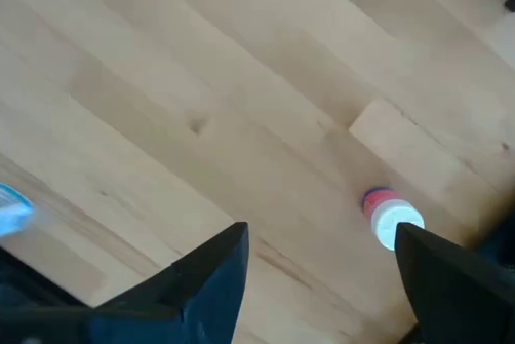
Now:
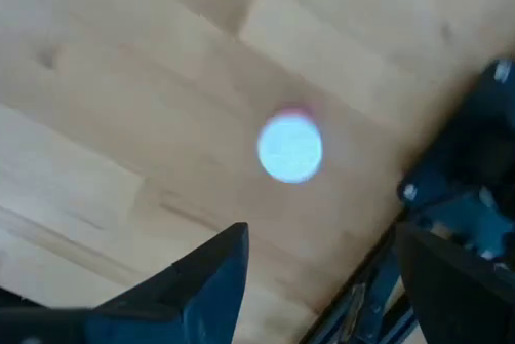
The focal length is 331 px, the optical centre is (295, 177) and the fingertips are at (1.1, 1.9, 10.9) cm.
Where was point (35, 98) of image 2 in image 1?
[178, 154]
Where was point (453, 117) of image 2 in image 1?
[509, 215]
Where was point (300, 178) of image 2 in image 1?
[386, 243]
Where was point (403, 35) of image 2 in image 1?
[475, 147]
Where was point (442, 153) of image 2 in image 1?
[499, 242]
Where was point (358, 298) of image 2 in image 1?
out of view
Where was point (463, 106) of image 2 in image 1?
out of view
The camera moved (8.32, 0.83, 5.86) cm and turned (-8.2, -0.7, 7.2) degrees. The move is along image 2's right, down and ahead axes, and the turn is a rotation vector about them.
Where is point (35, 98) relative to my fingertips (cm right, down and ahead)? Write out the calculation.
In image 1: (178, 154)
Lens distortion: small
With the camera's turn undone = (178, 154) rotated by (8.2, 0.7, -7.2) degrees = (176, 121)
Parallax in x = 176 - 35 = 141 px
Pixels from centre = 176 - 295 = -119 px
Depth = (focal length × move right - pixels from centre × move ahead) / parallax = (331 × 8.32 - (-119) × 5.86) / 141 = (2753.92 - (-697.34)) / 141 = 3451.26 / 141 = 24.5 cm
Right of the camera ≈ -19.5 cm
Down from the camera ≈ -6.0 cm
From the fingertips = (right, down, depth) - fingertips = (-19.5, -6.0, 24.5) - (1.1, 1.9, 10.9) = (-20.6, -7.9, 13.6) cm
Between the fingers? no
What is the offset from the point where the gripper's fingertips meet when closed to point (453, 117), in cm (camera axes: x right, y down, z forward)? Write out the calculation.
In image 1: (509, 215)
Lens distortion: small
With the camera's turn undone = (509, 215) rotated by (8.2, 0.7, -7.2) degrees = (515, 140)
Parallax in x = 515 - 453 = 62 px
Pixels from centre = 515 - 295 = 220 px
Depth = (focal length × move right - pixels from centre × move ahead) / parallax = (331 × 8.32 - 220 × 5.86) / 62 = (2753.92 - 1289.2) / 62 = 1464.72 / 62 = 23.6 cm
Right of the camera ≈ 11.4 cm
Down from the camera ≈ -4.3 cm
From the fingertips = (right, down, depth) - fingertips = (11.4, -4.3, 23.6) - (1.1, 1.9, 10.9) = (10.3, -6.2, 12.7) cm
Between the fingers? no
